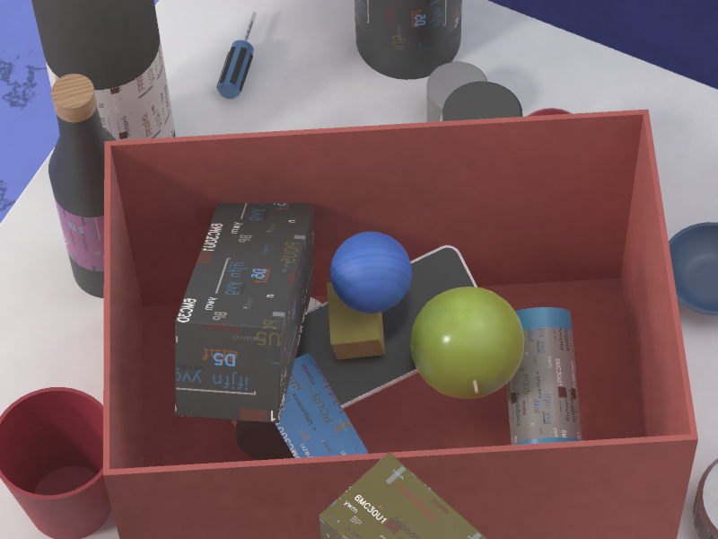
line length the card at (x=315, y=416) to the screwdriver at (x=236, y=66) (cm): 38
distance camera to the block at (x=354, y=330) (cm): 161
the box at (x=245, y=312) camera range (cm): 151
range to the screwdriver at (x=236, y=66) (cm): 188
